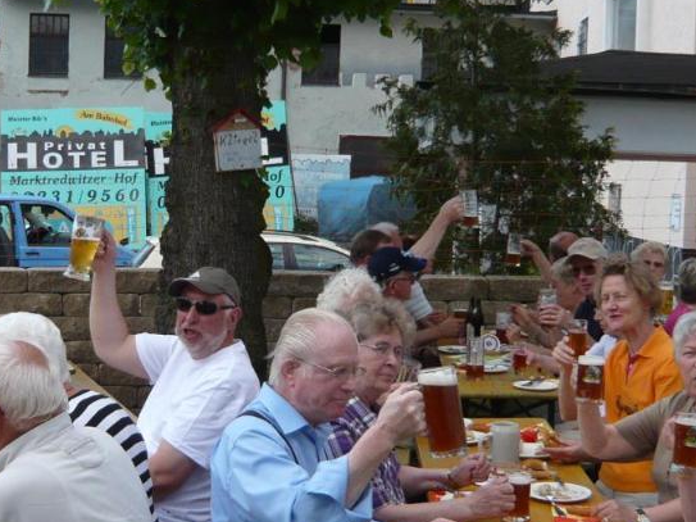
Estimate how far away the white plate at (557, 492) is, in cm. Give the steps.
Edges: (530, 492), (592, 492)
Real size ≈ 21.9 cm
Size in pixels = 592 - 530 = 62 px
Focal length ≈ 1220 px
Depth = focal length · real size / size in pixels = 1220 · 21.9 / 62 = 430.9 cm
